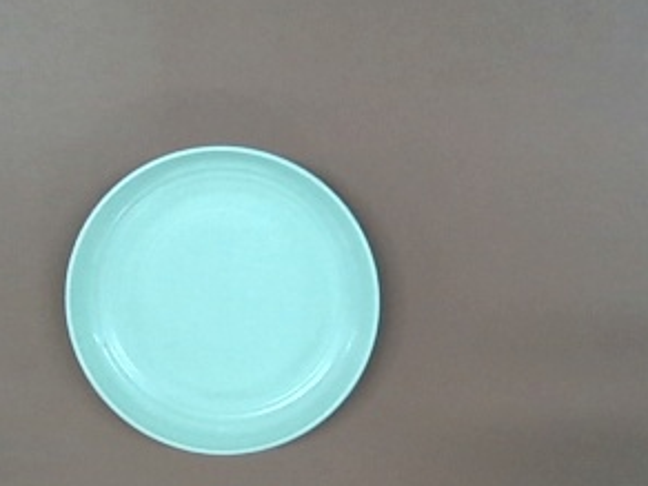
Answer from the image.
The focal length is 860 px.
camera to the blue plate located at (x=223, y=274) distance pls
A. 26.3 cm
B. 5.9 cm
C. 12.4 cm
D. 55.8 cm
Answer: D. 55.8 cm
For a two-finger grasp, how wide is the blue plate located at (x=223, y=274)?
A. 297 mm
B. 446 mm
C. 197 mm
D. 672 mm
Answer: C. 197 mm
